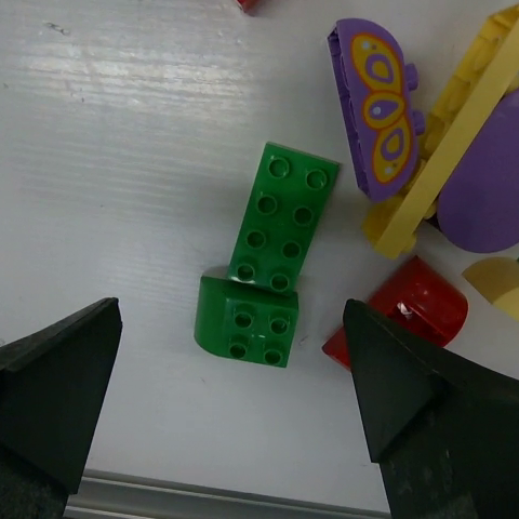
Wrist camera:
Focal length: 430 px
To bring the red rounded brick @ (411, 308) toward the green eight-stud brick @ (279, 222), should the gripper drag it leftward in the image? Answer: yes
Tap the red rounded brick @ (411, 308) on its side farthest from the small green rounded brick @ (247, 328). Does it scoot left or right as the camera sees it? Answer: left
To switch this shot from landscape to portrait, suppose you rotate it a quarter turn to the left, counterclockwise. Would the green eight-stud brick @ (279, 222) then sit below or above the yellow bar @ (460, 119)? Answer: below
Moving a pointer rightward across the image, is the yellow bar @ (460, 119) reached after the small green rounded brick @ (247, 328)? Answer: yes
